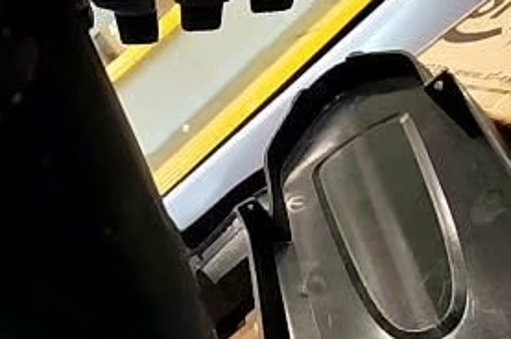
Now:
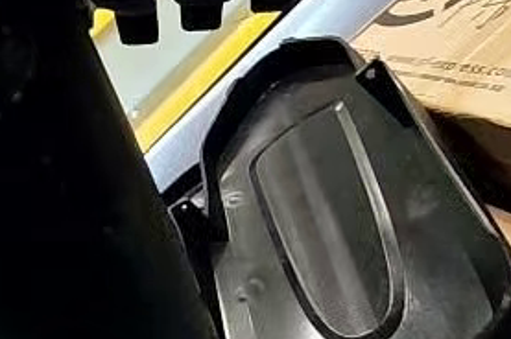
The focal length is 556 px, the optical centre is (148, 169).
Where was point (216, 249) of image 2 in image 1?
[279, 249]
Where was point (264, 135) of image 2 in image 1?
[329, 143]
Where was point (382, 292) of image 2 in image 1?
[444, 291]
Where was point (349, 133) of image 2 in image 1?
[414, 142]
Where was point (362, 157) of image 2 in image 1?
[427, 165]
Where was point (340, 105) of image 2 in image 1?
[405, 117]
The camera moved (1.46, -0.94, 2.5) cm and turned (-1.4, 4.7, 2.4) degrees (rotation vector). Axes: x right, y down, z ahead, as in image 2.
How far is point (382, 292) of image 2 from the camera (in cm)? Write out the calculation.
In image 1: (444, 291)
Lens distortion: small
Without the rotation = (444, 291) rotated by (1.4, -4.7, -2.4) degrees = (391, 261)
Parallax in y = 261 - 292 = -31 px
Pixels from centre = 261 - 169 = 92 px
Depth = (focal length * move down - pixels from centre * move ahead) / parallax = (556 * (-0.94) - 92 * 2.5) / (-31) = (-522.64 - 230) / (-31) = -752.64 / (-31) = 24.3 cm
